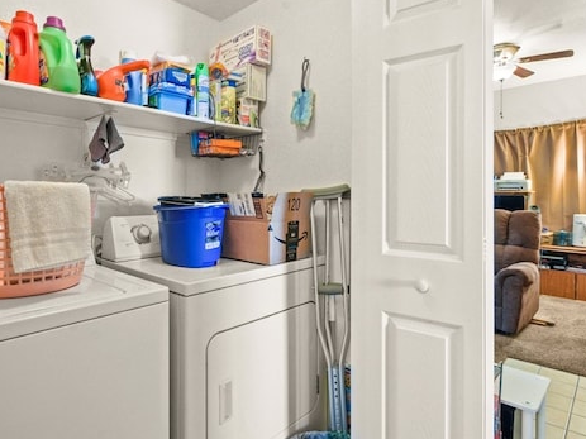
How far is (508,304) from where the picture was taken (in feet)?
12.6

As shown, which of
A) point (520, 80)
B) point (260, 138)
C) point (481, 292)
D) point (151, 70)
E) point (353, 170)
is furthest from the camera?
point (520, 80)

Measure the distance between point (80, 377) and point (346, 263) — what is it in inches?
47.6

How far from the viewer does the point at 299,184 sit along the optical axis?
2.04 metres

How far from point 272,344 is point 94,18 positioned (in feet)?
5.91

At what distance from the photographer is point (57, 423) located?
943 mm

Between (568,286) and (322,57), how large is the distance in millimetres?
5082

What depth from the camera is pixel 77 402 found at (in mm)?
981

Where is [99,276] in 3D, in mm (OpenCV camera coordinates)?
(-711, 208, 1334)

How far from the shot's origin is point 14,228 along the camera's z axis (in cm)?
96

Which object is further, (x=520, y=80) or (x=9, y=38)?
(x=520, y=80)

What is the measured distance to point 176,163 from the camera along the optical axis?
2.17 meters

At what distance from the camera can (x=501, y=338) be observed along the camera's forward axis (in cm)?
383

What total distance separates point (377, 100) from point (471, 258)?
637 mm

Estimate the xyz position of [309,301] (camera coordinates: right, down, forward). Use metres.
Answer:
(0.07, 0.38, 1.80)

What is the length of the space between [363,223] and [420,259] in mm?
242

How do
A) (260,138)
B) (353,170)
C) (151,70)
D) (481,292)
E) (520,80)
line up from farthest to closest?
(520,80) > (260,138) > (151,70) > (353,170) > (481,292)

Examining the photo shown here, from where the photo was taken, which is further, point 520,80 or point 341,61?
point 520,80

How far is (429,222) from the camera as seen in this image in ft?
4.40

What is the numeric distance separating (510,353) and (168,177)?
3221 mm

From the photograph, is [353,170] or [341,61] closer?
[353,170]

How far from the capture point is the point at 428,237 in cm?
135

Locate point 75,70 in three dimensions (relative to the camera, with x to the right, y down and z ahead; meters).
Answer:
(-0.87, -0.59, 1.40)
